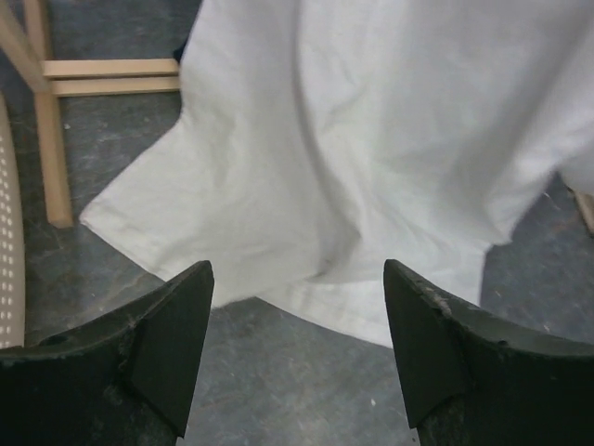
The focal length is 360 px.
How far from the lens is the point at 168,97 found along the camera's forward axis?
0.385m

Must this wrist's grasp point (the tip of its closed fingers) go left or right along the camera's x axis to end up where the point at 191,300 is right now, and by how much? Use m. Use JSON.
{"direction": "left", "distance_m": 0.035}

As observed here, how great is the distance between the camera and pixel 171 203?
0.357 m

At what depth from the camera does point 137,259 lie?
33.5 cm

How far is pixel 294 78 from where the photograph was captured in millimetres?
289

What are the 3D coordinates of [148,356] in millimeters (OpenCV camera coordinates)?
(-37, 32, 86)

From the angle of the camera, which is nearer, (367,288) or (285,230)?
(285,230)

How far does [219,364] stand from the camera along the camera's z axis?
1.087 ft

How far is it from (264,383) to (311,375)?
4.6 cm

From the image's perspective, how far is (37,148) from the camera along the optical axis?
13.22 inches

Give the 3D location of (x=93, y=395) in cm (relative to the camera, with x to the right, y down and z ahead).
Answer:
(-3.7, 3.1, 6.3)

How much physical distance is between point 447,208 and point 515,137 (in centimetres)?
14.3

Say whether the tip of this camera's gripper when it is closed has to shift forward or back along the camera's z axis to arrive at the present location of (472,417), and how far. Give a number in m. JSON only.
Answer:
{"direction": "back", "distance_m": 0.076}

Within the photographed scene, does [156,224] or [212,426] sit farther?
[156,224]

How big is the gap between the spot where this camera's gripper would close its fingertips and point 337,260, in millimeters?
180

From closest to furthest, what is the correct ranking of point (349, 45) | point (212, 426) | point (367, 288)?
1. point (349, 45)
2. point (212, 426)
3. point (367, 288)

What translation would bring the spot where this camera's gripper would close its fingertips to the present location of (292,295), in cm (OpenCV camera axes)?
(-0.8, 5.4, 21.7)

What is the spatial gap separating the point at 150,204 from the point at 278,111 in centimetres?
15.3

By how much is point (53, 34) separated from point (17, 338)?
299 millimetres

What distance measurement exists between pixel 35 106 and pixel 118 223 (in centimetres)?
12.6

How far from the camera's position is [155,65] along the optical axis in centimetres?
34.3

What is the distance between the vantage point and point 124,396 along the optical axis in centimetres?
7.5

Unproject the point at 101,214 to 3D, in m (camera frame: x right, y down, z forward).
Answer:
(-0.188, -0.008, 0.336)

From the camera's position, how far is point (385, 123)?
0.297 metres

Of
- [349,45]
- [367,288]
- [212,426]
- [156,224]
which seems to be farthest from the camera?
[367,288]

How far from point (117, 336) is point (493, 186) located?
25.3 centimetres

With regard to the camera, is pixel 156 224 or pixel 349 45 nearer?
pixel 349 45
